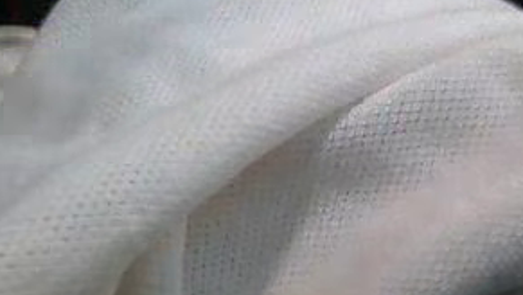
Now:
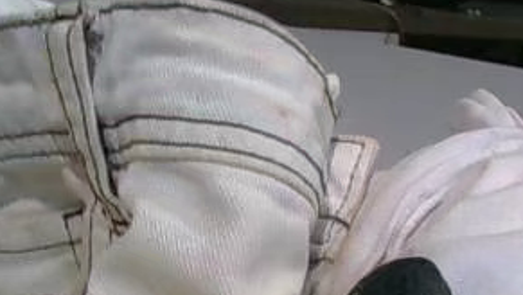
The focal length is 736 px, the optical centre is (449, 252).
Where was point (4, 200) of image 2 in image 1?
out of view
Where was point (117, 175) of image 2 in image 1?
out of view
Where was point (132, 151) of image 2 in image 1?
out of view
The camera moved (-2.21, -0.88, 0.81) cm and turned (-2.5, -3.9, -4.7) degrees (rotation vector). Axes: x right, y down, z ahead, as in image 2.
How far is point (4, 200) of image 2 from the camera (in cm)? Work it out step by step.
In image 1: out of view, so can't triangulate
Estimated depth ≈ 17.2 cm
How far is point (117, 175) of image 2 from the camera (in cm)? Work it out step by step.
In image 1: out of view, so can't triangulate
Estimated depth ≈ 15.6 cm
